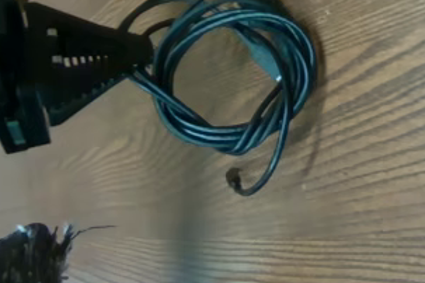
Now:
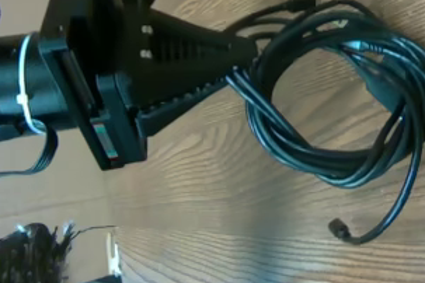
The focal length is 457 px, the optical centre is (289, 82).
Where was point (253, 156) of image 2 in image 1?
[179, 157]
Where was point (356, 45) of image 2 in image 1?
moved
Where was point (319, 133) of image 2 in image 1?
hidden
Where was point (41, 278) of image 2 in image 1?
on the gripper
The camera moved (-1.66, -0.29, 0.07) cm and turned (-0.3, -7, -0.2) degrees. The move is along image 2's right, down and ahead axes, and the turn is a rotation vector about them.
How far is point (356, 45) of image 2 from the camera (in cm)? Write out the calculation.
Match in image 1: it moved, so can't triangulate
Estimated depth ≈ 28.1 cm
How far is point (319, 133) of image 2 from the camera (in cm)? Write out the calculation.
Match in image 1: hidden, so can't triangulate
Estimated depth ≈ 37.7 cm
